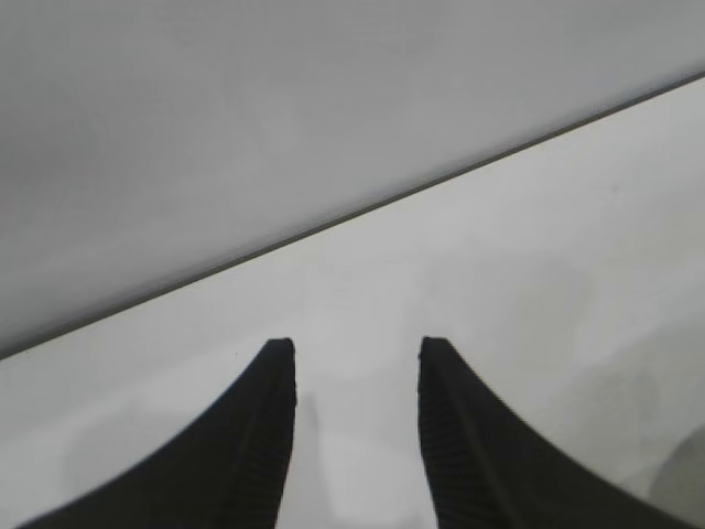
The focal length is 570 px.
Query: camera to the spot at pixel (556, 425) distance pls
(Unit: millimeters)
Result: I'd estimate 278 millimeters.
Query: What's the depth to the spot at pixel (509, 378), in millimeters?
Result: I'd estimate 289 millimeters.
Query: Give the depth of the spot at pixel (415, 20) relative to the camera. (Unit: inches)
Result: Somewhere near 9.5 inches.
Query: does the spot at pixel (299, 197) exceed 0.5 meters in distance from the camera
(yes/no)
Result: no
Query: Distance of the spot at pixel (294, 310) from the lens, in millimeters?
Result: The spot at pixel (294, 310) sits about 301 millimeters away.
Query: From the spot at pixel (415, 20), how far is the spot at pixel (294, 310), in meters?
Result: Close to 0.153 meters.
